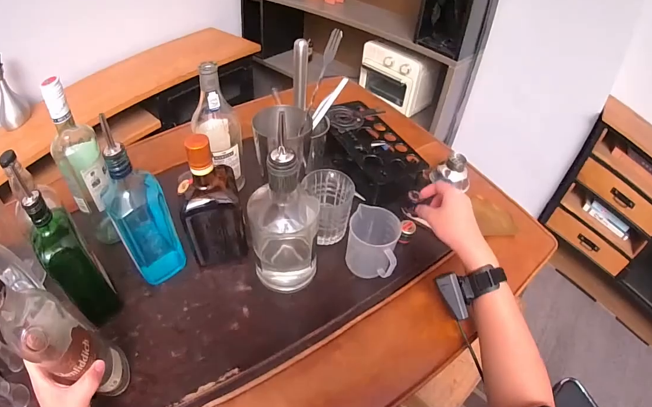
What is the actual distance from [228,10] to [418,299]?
69.25 inches

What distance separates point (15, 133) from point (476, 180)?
147.4cm

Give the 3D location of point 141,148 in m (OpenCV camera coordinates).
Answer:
(-0.387, -0.118, 0.690)

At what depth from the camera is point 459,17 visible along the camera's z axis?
104.1cm

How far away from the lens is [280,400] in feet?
1.328

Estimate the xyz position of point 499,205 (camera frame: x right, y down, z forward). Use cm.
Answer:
(33.7, 0.2, 64.8)

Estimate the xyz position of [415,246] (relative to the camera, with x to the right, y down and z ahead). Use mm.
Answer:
(150, 72, 594)

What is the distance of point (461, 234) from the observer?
0.487 meters

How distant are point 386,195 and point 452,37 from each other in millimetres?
778

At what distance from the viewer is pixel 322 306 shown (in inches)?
20.07

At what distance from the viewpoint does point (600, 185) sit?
3.660 feet

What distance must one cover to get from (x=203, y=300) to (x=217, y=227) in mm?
116

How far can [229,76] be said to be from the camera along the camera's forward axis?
57.30 inches

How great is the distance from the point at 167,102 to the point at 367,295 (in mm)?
1155

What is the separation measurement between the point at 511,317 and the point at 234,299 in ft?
1.278

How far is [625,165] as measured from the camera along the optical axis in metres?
1.035

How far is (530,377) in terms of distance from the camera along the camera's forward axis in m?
0.376

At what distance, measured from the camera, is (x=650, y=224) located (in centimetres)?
102.5
